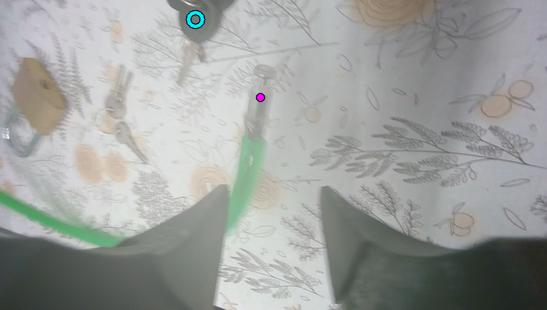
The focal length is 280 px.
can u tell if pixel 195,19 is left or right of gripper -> With the gripper as reference, pixel 195,19 sits to the left.
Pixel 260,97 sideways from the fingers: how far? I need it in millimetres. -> Compared with the fingertips, pixel 260,97 sits off to the side by 9 mm to the left.
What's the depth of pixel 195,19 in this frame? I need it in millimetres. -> Pixel 195,19 appears at a camera distance of 171 mm.
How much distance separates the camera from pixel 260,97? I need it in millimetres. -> Pixel 260,97 appears at a camera distance of 169 mm.
